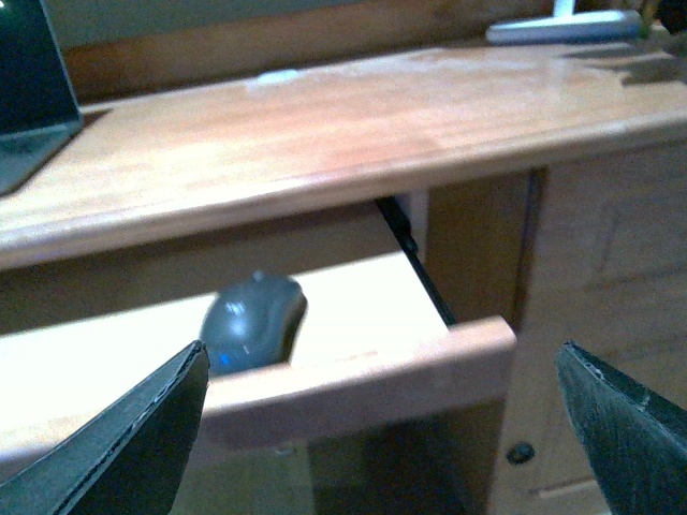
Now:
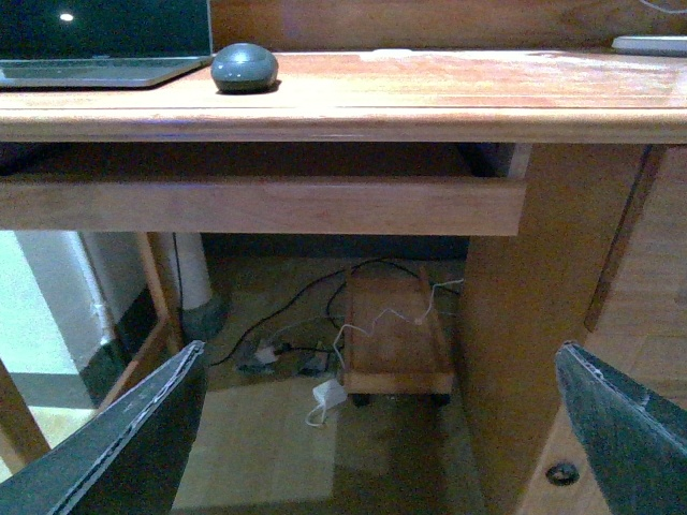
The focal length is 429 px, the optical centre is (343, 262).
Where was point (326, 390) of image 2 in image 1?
hidden
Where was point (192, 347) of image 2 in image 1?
on the gripper
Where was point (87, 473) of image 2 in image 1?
on the gripper
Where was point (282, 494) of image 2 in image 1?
out of view
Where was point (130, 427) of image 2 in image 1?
on the gripper
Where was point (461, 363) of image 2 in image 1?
hidden
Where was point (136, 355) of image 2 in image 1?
hidden
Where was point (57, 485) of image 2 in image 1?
on the gripper
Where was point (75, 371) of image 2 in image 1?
hidden
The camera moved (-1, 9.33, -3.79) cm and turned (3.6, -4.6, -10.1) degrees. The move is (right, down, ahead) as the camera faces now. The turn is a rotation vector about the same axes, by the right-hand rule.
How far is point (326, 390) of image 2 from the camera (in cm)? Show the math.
In image 1: hidden, so can't triangulate
Depth ≈ 105.6 cm
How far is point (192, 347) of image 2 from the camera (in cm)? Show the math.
In image 1: it moves with the camera, so can't triangulate
Depth ≈ 9.5 cm
